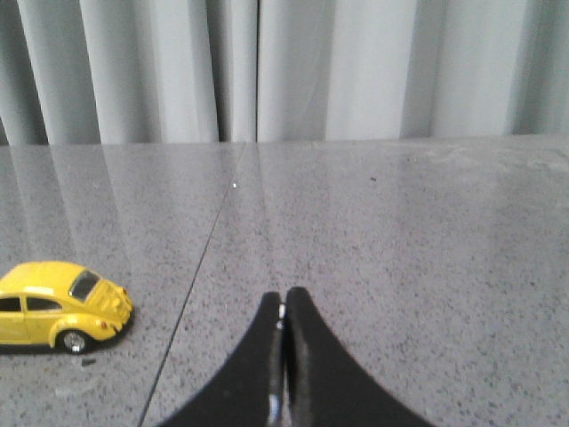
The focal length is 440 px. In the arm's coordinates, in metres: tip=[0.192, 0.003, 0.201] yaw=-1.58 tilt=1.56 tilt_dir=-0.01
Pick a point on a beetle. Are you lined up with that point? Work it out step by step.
Beetle: pixel (58, 305)
Going straight down, the gripper lands: below the picture
Gap right in the picture ~ -0.132 m
Gap up in the picture ~ 0.109 m
Picture right, in the arm's axes = (cos(yaw), sin(yaw)) = (cos(-1.58), sin(-1.58)) = (-0.009, -1.000)
Picture up, in the arm's axes = (-sin(yaw), cos(yaw)) = (1.000, -0.009)
Move = gap right * picture right + gap up * picture up = -0.132 * (-0.009, -1.000) + 0.109 * (1.000, -0.009) = (0.110, 0.131) m
New position = tip + move = (0.192, 0.003) + (0.110, 0.131) = (0.302, 0.134) m
Distance to move = sqrt(0.110**2 + 0.131**2) = 0.171 m
Lined up (within 0.02 m)? 0.171 >= 0.02, so no
